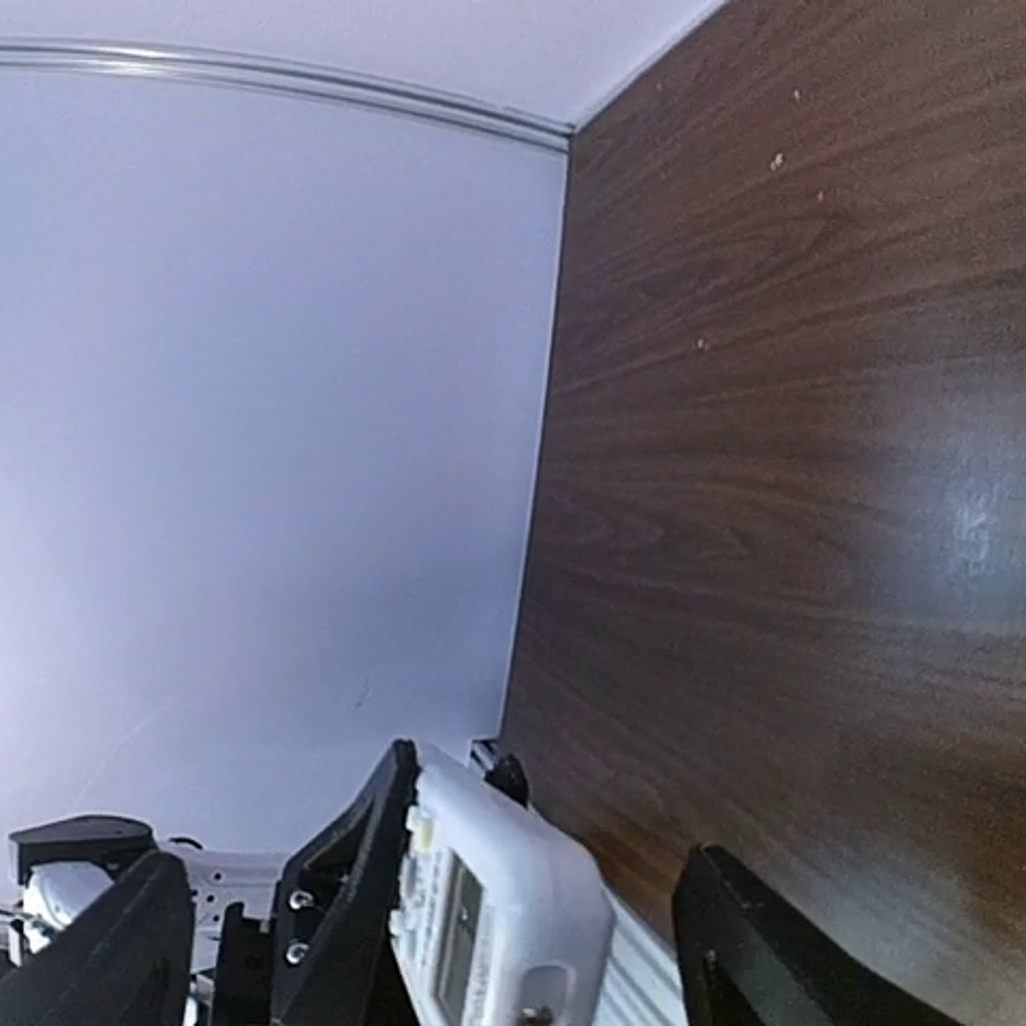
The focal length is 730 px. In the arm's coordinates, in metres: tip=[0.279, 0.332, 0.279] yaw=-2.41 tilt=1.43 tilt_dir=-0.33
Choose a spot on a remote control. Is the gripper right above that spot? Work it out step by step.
Remote control: pixel (509, 920)
Where the gripper would land: (523, 896)
Error right in the picture: about -0.002 m
Error up in the picture: about -0.004 m
Picture right, in the arm's axes = (cos(yaw), sin(yaw)) = (cos(-2.41), sin(-2.41)) = (-0.744, -0.668)
Picture up, in the arm's axes = (-sin(yaw), cos(yaw)) = (0.668, -0.744)
Move = error right * picture right + error up * picture up = -0.002 * (-0.744, -0.668) + (-0.004) * (0.668, -0.744) = (-0.001, 0.004) m
Goal = tip + move = (0.279, 0.332) + (-0.001, 0.004) = (0.278, 0.336) m
Distance to move = sqrt((-0.001)^2 + 0.004^2) = 0.004 m
Lined up (within 0.02 m)? 0.004 < 0.02, so yes
